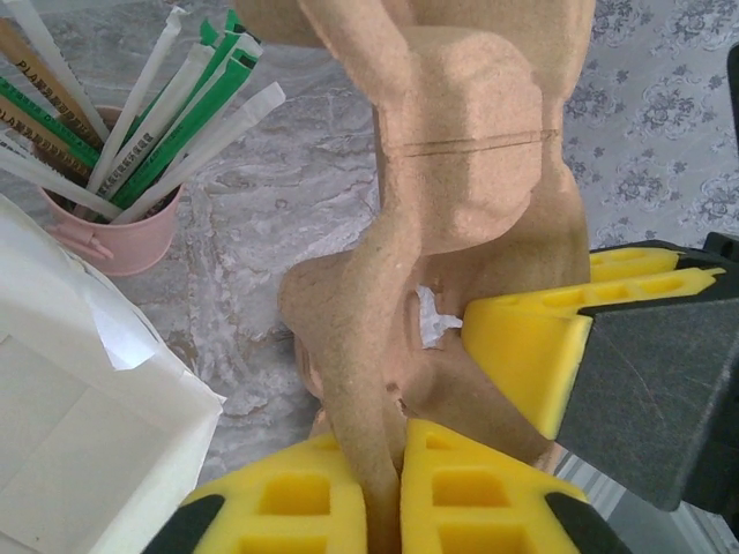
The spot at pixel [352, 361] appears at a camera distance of 6.6 cm.
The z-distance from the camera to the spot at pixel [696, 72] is 42.9 cm.
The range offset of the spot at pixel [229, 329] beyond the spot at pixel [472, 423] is 28.5 cm.
